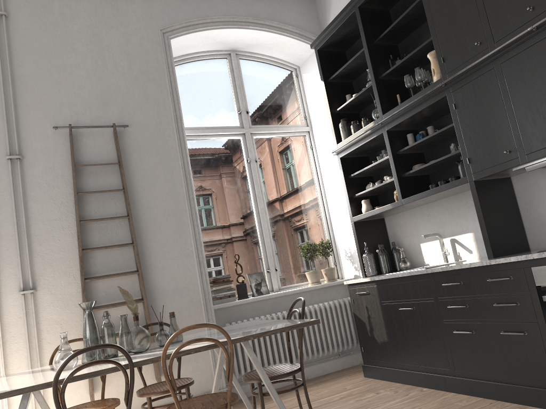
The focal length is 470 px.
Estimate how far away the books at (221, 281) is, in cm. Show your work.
Endpoints: (209, 282), (232, 280)
Real size ≈ 24.4 cm
Size in pixels = √((232 - 209)² + (282 - 280)²) = 23 px
Depth = focal length · real size / size in pixels = 470 · 24.4 / 23 = 498.6 cm
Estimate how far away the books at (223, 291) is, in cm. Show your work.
Endpoints: (211, 292), (235, 291)
Real size ≈ 25.1 cm
Size in pixels = √((235 - 211)² + (292 - 291)²) = 24 px
Depth = focal length · real size / size in pixels = 470 · 25.1 / 24 = 491.5 cm
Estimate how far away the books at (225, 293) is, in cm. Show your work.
Endpoints: (212, 295), (235, 293)
Real size ≈ 25.0 cm
Size in pixels = √((235 - 212)² + (295 - 293)²) = 23 px
Depth = focal length · real size / size in pixels = 470 · 25.0 / 23 = 510.9 cm
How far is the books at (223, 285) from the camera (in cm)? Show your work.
Endpoints: (210, 284), (233, 284)
Real size ≈ 24.3 cm
Size in pixels = 233 - 210 = 23 px
Depth = focal length · real size / size in pixels = 470 · 24.3 / 23 = 496.6 cm
